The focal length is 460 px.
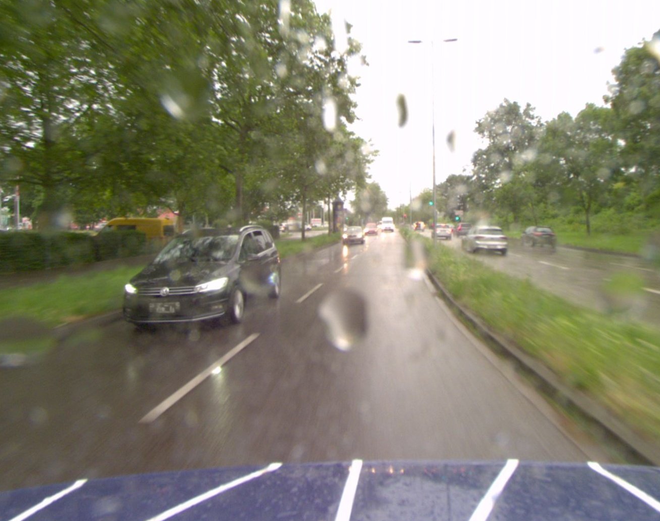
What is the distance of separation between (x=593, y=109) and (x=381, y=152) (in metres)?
17.3

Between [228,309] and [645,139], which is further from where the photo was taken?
[645,139]

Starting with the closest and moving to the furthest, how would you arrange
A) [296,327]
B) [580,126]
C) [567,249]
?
[296,327], [567,249], [580,126]

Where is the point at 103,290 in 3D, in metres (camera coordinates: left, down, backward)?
(5.23, 0.68, -11.19)

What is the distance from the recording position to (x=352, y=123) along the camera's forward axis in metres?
21.7

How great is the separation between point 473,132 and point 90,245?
225 feet

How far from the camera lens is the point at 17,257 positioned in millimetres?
18537

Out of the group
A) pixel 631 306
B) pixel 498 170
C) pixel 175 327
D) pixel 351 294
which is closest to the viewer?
pixel 175 327

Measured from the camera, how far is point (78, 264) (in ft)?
71.3

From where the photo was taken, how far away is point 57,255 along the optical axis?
20553 millimetres

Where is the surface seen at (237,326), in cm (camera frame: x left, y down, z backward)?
(149, 107, -780)

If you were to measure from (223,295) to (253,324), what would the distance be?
43.9 inches

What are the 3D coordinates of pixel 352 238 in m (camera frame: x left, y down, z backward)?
(-2.03, -1.84, -37.96)

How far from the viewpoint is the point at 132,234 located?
2591 cm

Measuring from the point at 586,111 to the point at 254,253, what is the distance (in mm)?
35105

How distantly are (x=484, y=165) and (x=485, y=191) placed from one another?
243 inches

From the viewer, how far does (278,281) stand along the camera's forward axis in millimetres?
10658

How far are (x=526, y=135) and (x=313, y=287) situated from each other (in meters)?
75.9

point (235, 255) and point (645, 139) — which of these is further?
point (645, 139)

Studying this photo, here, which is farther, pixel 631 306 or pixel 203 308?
pixel 631 306

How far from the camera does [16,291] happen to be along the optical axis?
13087 mm

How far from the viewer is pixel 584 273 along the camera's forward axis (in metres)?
15.3

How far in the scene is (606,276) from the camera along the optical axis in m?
14.6
